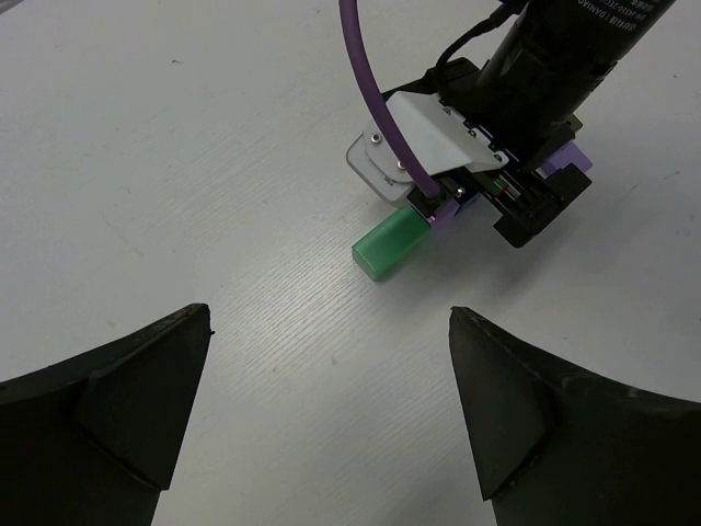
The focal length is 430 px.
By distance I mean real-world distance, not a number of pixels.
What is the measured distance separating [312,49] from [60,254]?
11.95 inches

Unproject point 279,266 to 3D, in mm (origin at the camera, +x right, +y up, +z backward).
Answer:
(-54, 0, -370)

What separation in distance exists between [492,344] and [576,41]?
175 mm

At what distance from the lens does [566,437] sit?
7.0 cm

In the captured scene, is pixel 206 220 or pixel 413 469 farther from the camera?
pixel 206 220

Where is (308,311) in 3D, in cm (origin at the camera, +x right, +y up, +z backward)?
(-2.8, -3.7, -36.0)

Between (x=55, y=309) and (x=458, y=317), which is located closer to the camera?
(x=458, y=317)

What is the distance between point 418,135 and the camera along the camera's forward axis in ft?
0.702

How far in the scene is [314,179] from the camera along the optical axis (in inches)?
15.28

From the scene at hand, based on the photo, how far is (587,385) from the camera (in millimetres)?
78

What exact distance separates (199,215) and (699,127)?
0.458 metres

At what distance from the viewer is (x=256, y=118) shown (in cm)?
40.5

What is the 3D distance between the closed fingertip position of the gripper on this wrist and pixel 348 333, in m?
0.209

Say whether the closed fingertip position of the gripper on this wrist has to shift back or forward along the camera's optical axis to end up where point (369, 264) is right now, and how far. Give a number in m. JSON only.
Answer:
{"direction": "forward", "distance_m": 0.187}

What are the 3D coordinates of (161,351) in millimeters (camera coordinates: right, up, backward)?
(-47, -22, -112)

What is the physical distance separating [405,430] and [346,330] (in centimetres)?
9.0

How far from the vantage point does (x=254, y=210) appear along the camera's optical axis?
38.3 cm

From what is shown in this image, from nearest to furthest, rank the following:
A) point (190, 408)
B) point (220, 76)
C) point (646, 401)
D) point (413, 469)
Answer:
point (646, 401), point (190, 408), point (413, 469), point (220, 76)

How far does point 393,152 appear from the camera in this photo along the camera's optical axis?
21.6cm

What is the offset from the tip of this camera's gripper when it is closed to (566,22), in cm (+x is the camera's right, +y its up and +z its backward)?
(11.0, 13.1, -4.9)

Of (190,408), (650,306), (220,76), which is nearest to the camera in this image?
(190,408)

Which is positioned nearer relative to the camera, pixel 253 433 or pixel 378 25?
pixel 253 433

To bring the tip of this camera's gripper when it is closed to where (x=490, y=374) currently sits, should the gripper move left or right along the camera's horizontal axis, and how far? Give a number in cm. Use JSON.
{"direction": "right", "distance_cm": 4.2}

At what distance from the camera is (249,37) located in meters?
0.427

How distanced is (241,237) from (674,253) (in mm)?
370

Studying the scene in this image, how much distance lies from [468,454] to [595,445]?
0.298 meters

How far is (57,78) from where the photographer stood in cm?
42.6
